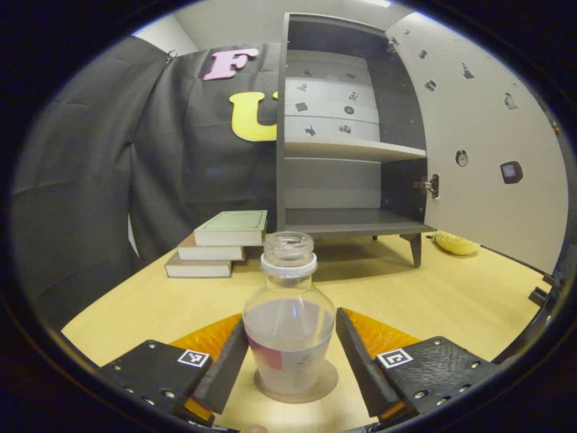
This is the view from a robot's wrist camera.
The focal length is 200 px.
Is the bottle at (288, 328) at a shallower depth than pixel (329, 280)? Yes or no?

yes

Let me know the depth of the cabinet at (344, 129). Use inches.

24.8 in

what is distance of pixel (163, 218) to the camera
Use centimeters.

80.4 cm

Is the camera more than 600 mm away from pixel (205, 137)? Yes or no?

yes

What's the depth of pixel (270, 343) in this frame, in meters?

0.095 m

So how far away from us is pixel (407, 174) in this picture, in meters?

0.491 m

